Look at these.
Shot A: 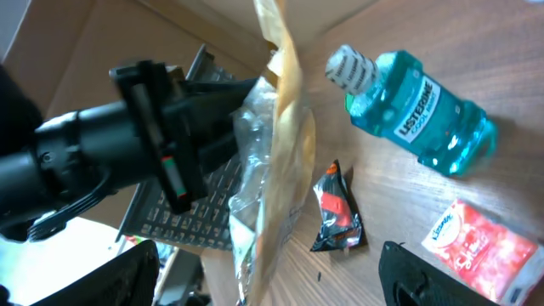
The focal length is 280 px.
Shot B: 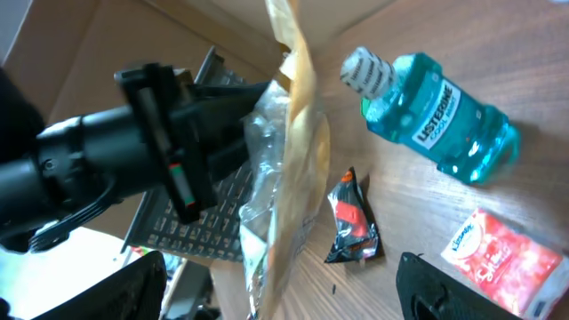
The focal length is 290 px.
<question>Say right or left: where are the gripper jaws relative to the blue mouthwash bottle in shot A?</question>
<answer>left</answer>
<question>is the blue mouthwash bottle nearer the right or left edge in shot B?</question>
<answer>right</answer>
